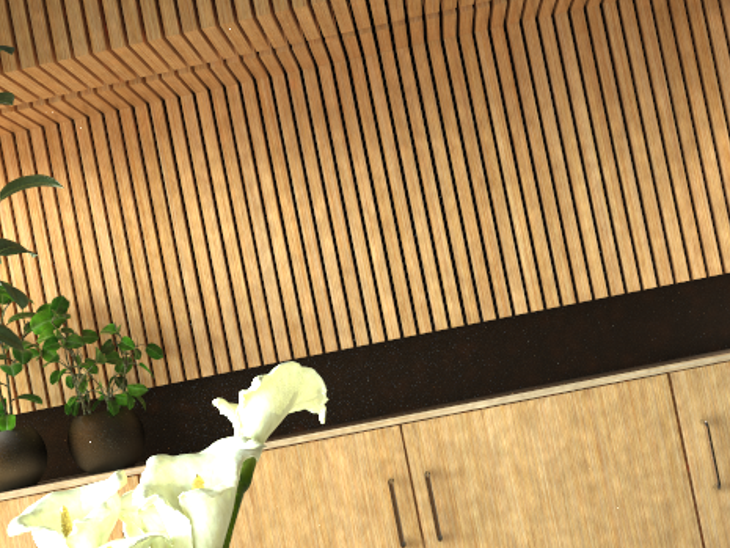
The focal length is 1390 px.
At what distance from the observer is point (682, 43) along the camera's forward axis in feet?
22.9

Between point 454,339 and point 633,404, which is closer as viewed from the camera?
point 633,404

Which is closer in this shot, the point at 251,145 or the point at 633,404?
the point at 633,404

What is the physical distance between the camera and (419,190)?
700cm

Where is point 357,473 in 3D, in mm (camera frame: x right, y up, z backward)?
(-36, -912, -6326)

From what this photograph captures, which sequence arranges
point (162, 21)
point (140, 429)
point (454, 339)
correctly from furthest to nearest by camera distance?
point (454, 339) > point (140, 429) > point (162, 21)

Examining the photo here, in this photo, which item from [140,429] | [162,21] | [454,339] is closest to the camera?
[162,21]

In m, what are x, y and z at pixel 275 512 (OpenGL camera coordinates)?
(-0.41, -1.10, -6.33)

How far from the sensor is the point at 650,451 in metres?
6.25

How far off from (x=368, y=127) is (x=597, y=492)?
2.14 meters

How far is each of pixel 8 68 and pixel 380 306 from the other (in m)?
2.26

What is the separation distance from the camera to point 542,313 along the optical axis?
23.4 ft

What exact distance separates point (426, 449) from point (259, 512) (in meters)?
0.82

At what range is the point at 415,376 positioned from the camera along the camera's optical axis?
23.4 feet

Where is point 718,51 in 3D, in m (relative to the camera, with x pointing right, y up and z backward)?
(1.72, 1.09, -6.96)

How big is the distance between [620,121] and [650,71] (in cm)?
29

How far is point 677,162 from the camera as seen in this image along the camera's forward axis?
22.8 ft

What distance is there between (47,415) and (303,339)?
1440 millimetres

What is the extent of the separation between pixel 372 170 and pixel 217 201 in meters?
0.80

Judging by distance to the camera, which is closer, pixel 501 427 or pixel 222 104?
pixel 501 427

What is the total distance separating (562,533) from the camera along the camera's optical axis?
6252 millimetres

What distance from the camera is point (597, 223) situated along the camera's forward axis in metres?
6.94

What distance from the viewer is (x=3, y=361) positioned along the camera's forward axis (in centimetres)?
707
